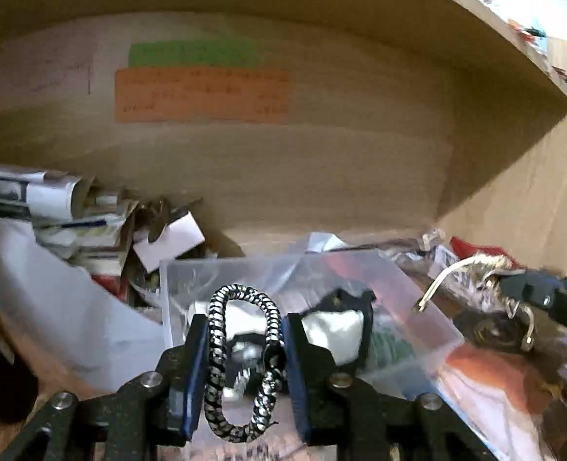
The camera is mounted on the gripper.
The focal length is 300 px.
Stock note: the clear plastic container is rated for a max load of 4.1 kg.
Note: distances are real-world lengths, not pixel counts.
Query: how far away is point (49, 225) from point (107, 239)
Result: ~56 mm
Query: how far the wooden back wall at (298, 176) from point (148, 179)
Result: ~193 mm
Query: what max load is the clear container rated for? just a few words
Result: 4.1 kg max
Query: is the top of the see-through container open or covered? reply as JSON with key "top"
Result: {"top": "open"}
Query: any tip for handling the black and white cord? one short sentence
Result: Grip it gently and lift slowly so the loop doesn't snag on anything nearby.
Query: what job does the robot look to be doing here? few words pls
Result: Handling a looped cord
